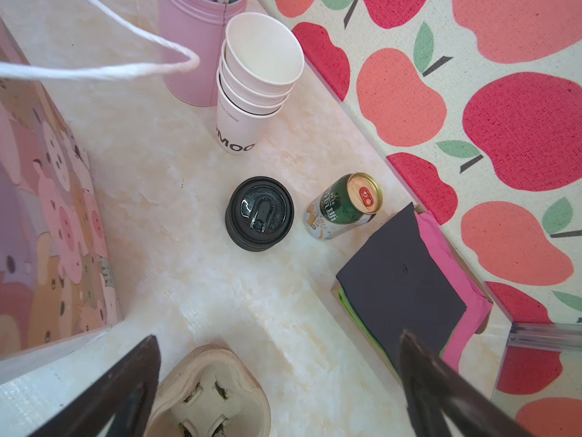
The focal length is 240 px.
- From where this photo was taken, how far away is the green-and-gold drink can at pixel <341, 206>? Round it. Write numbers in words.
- thirty-one centimetres
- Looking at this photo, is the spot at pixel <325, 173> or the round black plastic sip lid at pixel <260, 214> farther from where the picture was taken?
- the spot at pixel <325, 173>
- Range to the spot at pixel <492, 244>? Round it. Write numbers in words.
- fifty-two centimetres
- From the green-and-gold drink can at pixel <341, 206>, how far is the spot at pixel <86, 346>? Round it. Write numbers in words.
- thirty-two centimetres
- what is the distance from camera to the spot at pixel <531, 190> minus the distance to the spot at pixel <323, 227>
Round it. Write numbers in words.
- seven centimetres
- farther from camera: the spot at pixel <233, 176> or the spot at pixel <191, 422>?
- the spot at pixel <233, 176>
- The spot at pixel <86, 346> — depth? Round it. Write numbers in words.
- twenty-five centimetres
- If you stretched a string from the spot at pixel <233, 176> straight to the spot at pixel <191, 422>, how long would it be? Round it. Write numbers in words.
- twenty-eight centimetres
